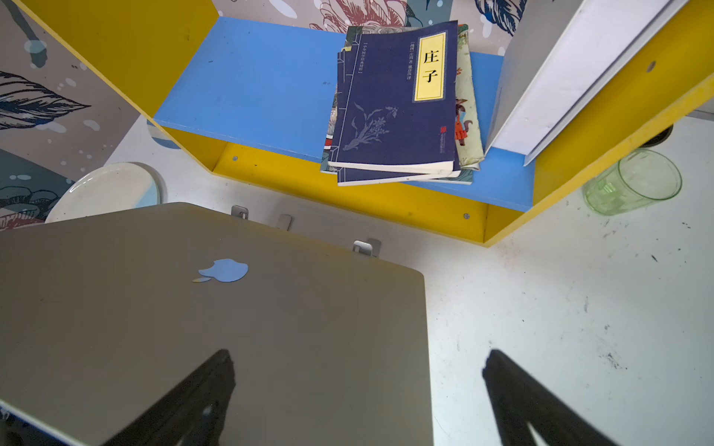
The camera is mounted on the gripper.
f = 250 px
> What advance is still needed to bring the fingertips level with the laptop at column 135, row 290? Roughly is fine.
approximately 6 centimeters
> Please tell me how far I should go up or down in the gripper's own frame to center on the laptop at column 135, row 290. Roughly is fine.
2 centimeters down
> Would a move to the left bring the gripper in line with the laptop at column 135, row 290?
yes
